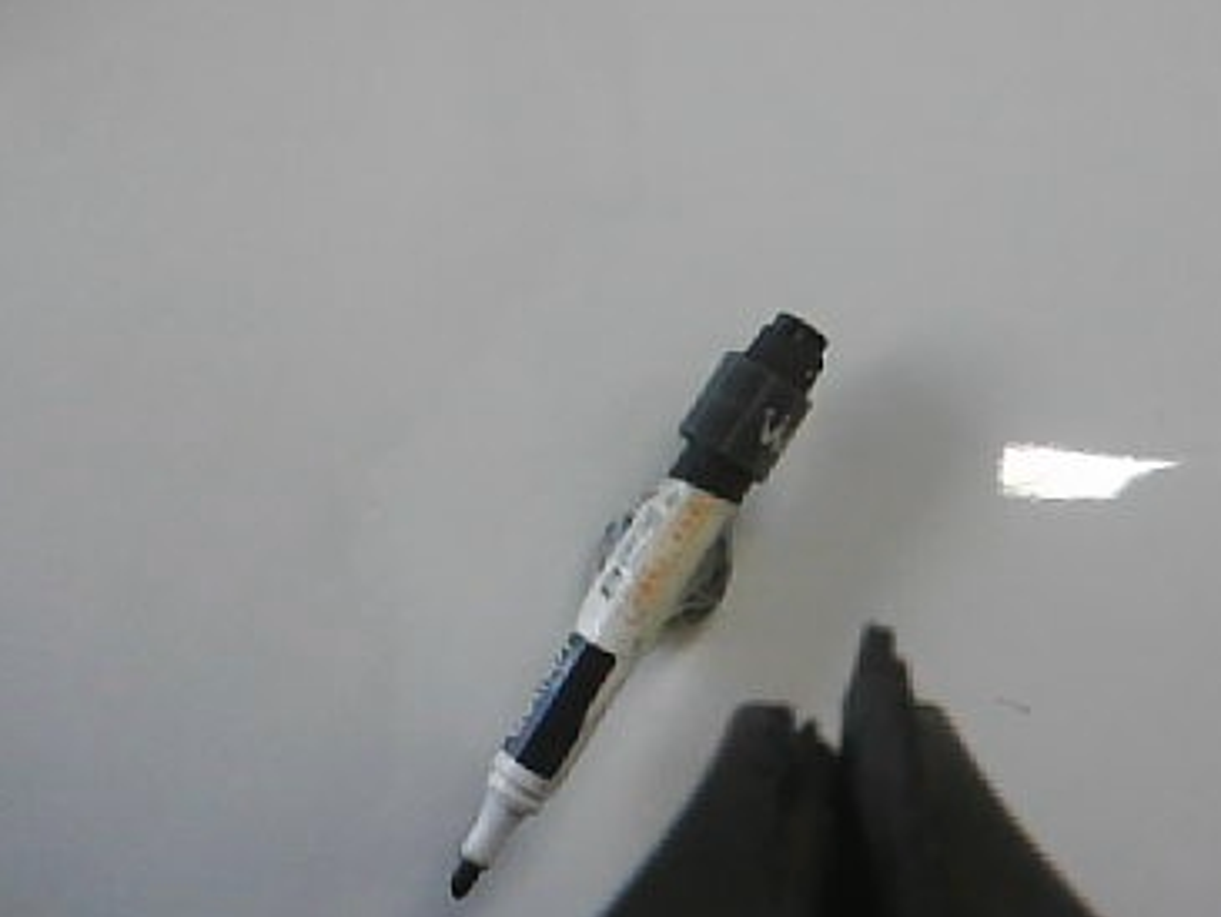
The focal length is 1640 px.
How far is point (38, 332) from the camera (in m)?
0.37
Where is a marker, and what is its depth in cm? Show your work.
Position in the image: (750, 406)
Opposite edges: (453, 883), (804, 321)
Apparent span = √((804 − 453)² + (883 − 321)²) = 663 px
Real span ≈ 13.7 cm
Depth = focal length × real span / apparent span = 1640 × 13.7 / 663 = 33.9 cm
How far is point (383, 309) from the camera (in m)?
0.37
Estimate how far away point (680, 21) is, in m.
0.38
